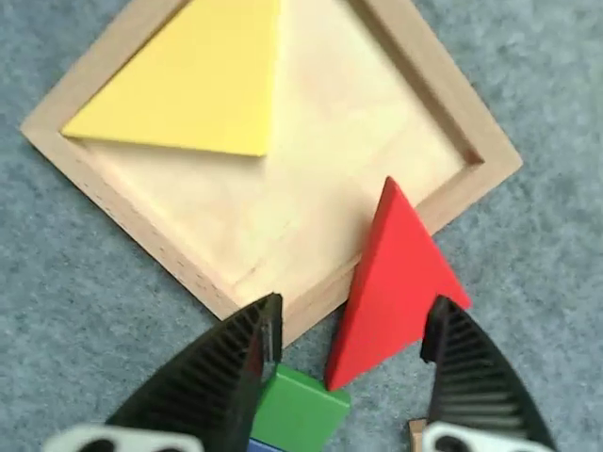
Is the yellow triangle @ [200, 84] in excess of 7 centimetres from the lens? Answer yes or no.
Yes.

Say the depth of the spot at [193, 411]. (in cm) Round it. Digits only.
8

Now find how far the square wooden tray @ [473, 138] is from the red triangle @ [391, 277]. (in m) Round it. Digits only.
0.05

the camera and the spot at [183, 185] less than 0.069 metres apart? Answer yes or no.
No.

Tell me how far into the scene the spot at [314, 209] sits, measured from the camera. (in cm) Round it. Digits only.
16

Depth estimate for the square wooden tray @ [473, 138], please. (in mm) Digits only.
143

